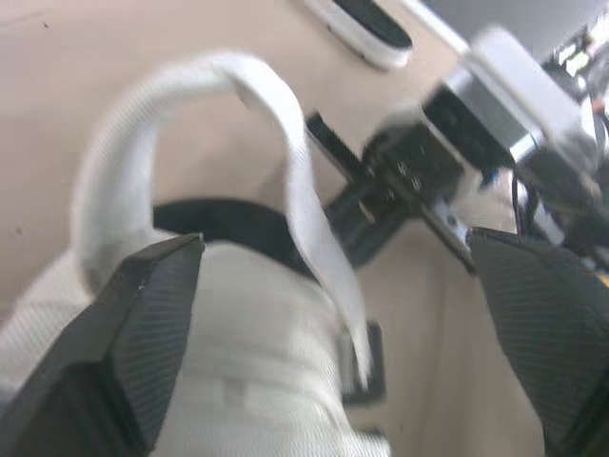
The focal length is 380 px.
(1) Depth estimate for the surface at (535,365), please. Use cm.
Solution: Around 7.2 cm
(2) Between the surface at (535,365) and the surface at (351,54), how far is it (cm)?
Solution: Around 35.2 cm
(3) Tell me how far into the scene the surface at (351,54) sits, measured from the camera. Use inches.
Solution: Around 14.4 in
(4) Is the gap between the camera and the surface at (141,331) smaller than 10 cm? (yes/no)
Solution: Yes
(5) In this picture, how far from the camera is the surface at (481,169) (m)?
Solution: Around 0.158 m
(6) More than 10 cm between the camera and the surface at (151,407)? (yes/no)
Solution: No
